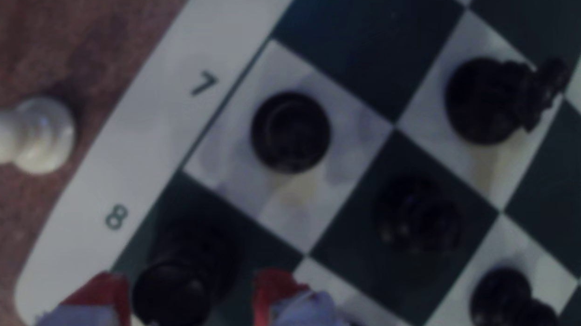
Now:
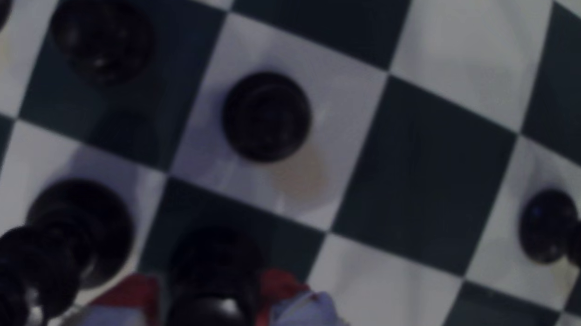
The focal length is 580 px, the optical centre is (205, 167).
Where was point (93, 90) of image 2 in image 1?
[385, 250]
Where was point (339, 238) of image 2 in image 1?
out of view
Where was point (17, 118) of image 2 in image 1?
[307, 255]
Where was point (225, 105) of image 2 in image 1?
[480, 289]
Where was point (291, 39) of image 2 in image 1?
[534, 246]
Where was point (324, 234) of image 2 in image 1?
out of view
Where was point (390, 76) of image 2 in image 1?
[579, 285]
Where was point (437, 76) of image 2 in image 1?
out of view
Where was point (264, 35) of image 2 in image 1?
[519, 238]
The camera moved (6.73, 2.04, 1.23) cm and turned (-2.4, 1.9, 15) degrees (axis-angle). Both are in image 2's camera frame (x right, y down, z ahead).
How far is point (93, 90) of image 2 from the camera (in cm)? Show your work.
Match in image 1: (385, 250)
Lens distortion: too large to triangulate
Depth by eye ~ 12.4 cm
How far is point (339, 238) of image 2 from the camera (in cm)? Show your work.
Match in image 1: out of view, so can't triangulate
Depth by eye ~ 12.5 cm
